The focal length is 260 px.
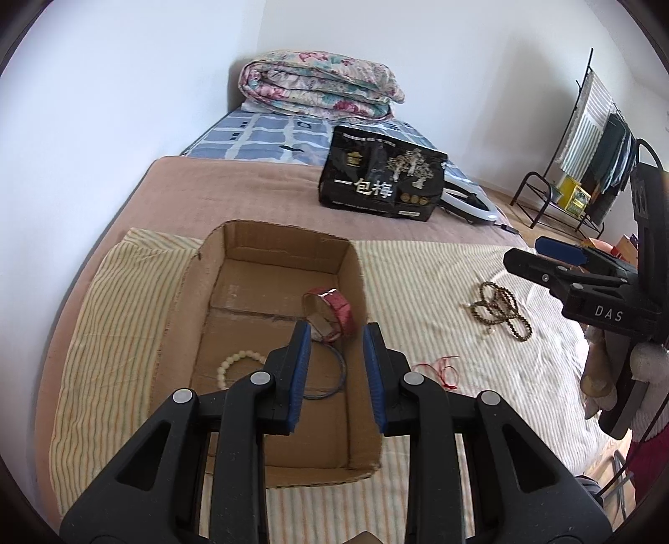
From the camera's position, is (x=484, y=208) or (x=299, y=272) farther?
(x=484, y=208)

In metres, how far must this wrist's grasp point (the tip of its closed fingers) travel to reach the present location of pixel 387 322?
0.195

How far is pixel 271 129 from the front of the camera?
79.6cm

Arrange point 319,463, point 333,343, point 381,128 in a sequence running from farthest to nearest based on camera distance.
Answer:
1. point 381,128
2. point 333,343
3. point 319,463

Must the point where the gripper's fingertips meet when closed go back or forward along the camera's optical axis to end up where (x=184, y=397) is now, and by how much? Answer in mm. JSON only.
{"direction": "back", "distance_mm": 67}

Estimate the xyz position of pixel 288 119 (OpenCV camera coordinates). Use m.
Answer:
(-0.196, -0.603, 0.943)

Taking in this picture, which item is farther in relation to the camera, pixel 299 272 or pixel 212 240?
pixel 299 272

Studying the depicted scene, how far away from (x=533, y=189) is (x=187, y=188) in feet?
7.400

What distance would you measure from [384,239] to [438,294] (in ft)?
0.436

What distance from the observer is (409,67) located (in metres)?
1.223

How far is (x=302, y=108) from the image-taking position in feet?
3.229

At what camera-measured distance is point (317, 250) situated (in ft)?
1.042

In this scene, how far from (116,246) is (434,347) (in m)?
0.467

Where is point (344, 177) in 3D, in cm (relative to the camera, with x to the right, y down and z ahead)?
(1.6, -15.2, 43.7)

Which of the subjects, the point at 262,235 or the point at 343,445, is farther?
the point at 262,235

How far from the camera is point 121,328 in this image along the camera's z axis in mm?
210

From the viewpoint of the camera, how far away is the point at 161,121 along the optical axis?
0.431m

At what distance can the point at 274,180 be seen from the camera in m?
0.502

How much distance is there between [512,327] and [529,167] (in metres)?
2.241

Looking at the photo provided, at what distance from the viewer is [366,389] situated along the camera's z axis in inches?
7.88

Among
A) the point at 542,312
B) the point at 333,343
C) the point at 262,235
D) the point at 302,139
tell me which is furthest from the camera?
the point at 302,139

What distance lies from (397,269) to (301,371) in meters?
0.315

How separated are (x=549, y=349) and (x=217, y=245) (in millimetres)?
552

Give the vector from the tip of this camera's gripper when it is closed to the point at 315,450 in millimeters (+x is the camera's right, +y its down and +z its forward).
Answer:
(-18, 132, 56)

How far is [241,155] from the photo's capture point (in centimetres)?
60.1

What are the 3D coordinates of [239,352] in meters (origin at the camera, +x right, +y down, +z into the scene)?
(-0.097, 0.090, 0.238)

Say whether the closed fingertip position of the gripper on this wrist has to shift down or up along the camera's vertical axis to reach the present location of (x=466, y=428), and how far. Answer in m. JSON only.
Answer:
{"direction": "down", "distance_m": 0.018}
